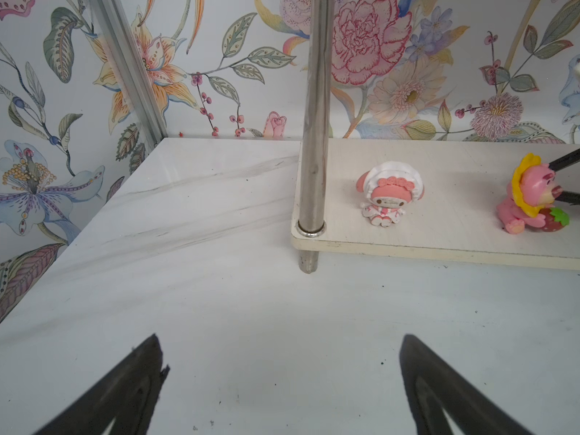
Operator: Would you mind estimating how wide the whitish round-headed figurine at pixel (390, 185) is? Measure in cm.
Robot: I'd put it at 4.4 centimeters.
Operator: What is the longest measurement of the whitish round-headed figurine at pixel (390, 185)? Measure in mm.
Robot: I'd put the whitish round-headed figurine at pixel (390, 185) at 64 millimeters.
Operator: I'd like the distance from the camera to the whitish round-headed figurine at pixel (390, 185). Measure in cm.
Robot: 21.6 centimeters.
